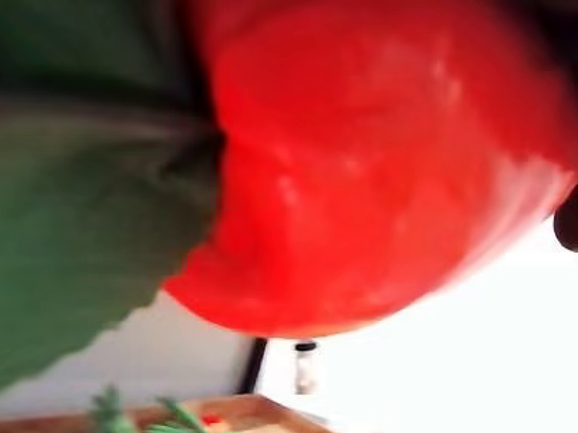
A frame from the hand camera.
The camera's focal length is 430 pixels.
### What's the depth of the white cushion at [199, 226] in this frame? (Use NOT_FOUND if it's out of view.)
NOT_FOUND

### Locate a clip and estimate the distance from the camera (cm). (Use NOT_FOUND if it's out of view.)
NOT_FOUND

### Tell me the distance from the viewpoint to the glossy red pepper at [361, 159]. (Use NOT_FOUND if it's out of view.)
12.5 centimeters

